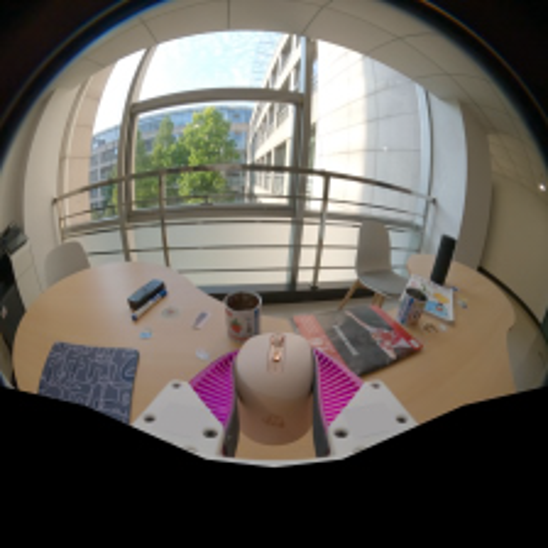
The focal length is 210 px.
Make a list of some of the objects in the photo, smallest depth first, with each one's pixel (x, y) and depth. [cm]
- colorful paper booklet: [365, 338], 44.7 cm
- metal tin can: [243, 309], 45.6 cm
- metal tin can: [412, 304], 46.8 cm
- colorful paper booklet: [439, 302], 58.8 cm
- black cylindrical speaker: [446, 250], 67.3 cm
- gray chair: [373, 265], 152.9 cm

